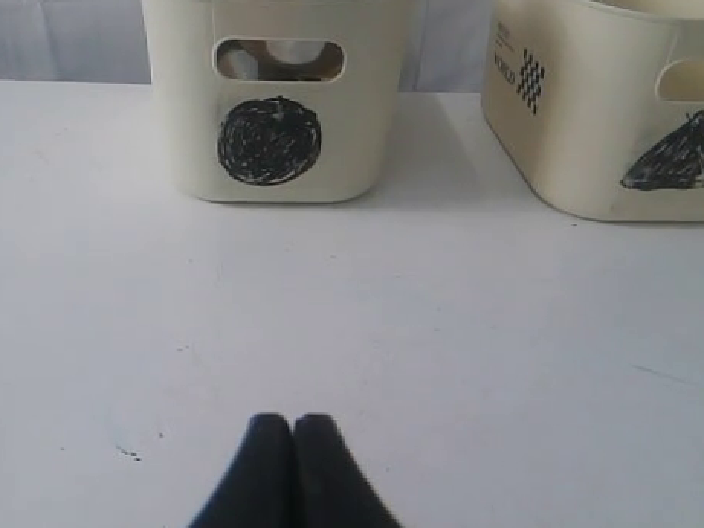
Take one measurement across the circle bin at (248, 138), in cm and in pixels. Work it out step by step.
Actual span ≈ 15.6 cm
Edge pixels: (151, 69), (400, 69)
Span in pixels = 400 - 151 = 249 px
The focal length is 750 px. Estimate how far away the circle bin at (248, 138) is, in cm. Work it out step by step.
Distance from the camera = focal length * actual span / span in pixels = 750 * 15.6 / 249 = 47.0 cm
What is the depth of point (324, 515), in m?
0.086
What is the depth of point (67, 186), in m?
0.534
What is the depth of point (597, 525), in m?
0.311
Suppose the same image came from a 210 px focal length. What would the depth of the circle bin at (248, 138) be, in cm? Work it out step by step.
Distance from the camera = focal length * actual span / span in pixels = 210 * 15.6 / 249 = 13.2 cm
